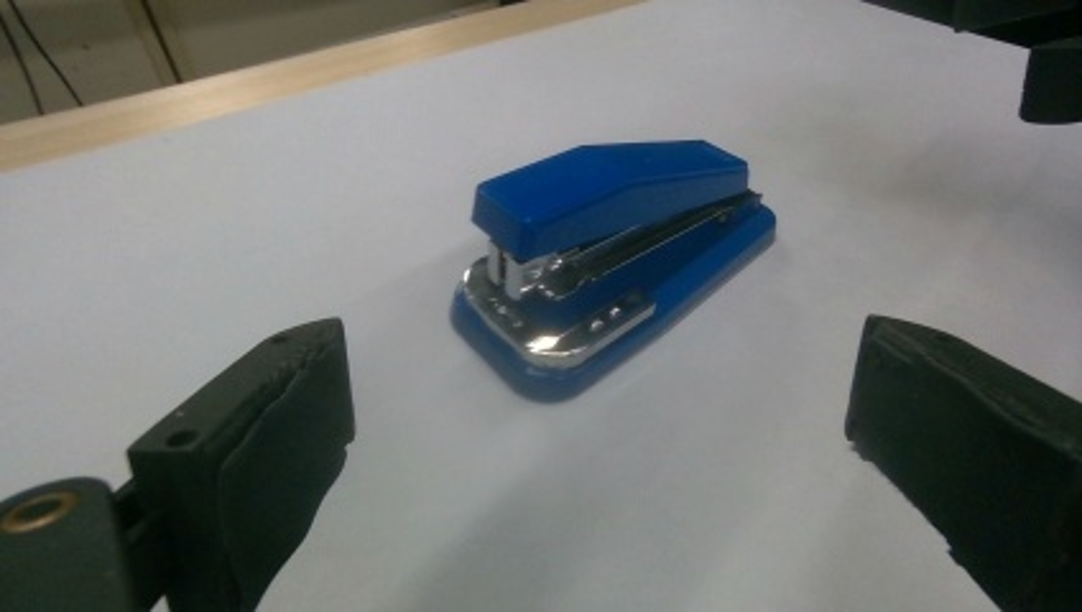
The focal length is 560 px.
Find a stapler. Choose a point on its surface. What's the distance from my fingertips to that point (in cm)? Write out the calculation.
Where the fingertips would meet: at (588, 343), depth ~ 11.4 cm
Stapler: at (621, 223), depth ~ 16.8 cm
Ahead = object depth - fingertip depth = 16.8 - 11.4 = 5.4 cm
Right of the fingertips ~ 1.5 cm
Down from the fingertips ~ -3.3 cm
Total distance = sqrt(ahead**2 + right**2 + down**2) = sqrt(5.4**2 + 1.5**2 + (-3.3)**2) = 6.5 cm
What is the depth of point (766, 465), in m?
0.159
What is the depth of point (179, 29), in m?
1.160
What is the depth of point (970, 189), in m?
0.266
